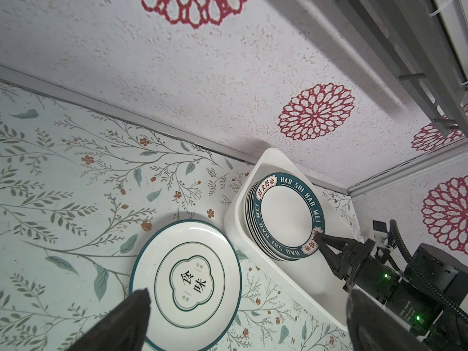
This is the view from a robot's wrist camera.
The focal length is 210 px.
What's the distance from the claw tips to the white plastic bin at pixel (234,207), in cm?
27.1 cm
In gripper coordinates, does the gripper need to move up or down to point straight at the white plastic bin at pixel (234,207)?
Down
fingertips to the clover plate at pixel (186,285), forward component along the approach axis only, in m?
0.160 m
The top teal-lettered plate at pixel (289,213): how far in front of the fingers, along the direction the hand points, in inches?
12.9 in
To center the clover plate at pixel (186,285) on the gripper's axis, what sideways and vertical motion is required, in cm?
10.0 cm left; 19.4 cm down
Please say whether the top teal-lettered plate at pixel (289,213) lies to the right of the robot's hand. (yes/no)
Yes
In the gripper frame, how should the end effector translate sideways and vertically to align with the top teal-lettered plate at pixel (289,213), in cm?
8.6 cm right; 18.5 cm down
